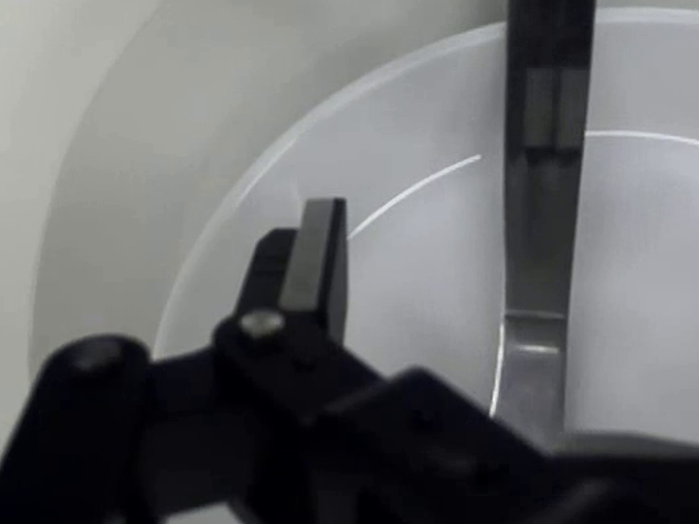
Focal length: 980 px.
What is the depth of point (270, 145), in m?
0.199
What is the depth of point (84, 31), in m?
0.219
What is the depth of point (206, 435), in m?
0.111
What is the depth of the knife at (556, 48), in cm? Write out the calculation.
Real size ≈ 1.5 cm
Edge pixels: (506, 46), (593, 50)
Apparent size = √((593 − 506)² + (50 − 46)²) = 87 px
Depth = focal length × real size / apparent size = 980 × 1.5 / 87 = 16.9 cm
